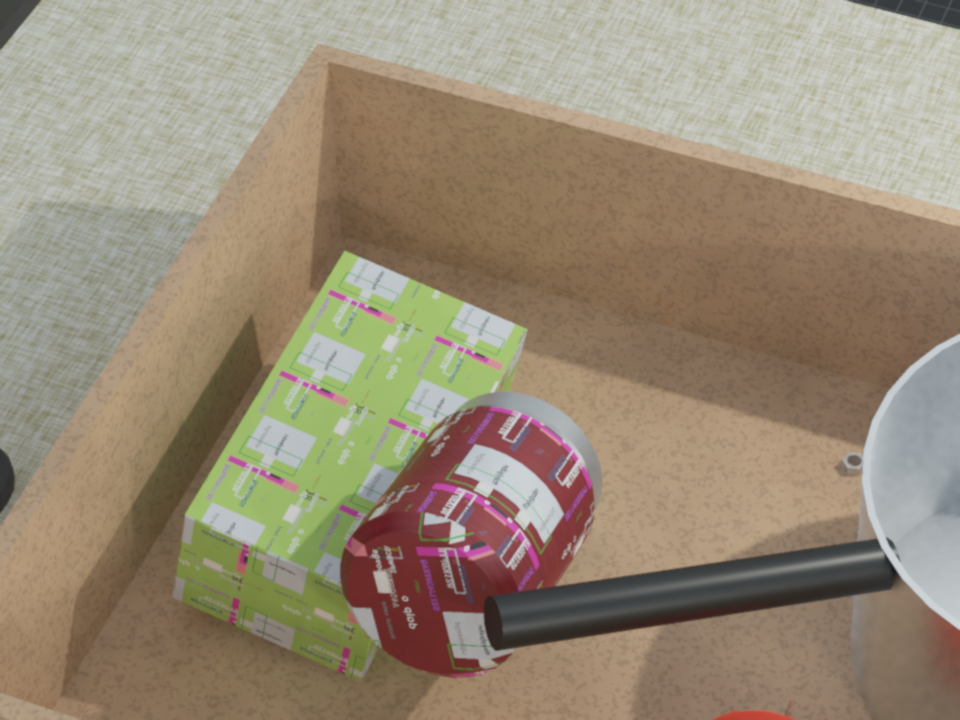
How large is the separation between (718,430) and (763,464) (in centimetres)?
2.9

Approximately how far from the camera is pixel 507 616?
116.0 centimetres

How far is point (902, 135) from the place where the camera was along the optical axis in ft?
5.08

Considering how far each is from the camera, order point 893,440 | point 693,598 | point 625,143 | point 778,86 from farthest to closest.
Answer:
point 778,86 > point 625,143 > point 893,440 > point 693,598

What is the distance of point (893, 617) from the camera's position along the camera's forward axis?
4.037ft

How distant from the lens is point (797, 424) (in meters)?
1.41

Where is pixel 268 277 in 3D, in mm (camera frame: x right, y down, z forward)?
(-100, -39, 1420)

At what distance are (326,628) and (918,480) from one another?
0.27 meters

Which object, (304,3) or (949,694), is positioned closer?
(949,694)

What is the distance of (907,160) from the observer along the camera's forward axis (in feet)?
5.04

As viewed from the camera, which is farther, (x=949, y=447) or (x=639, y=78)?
(x=639, y=78)

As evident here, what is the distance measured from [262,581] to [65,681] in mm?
102

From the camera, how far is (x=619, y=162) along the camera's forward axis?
1.39 m

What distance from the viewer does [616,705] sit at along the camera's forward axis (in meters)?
1.31

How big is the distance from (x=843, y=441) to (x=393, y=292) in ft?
0.73

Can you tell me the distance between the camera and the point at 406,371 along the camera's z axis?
134.6 centimetres

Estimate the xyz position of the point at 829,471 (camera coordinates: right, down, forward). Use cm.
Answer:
(16.2, 5.2, 139.3)

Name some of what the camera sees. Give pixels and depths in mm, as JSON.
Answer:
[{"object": "box", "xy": [332, 454], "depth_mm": 1311}, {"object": "nut", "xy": [850, 468], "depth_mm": 1388}]
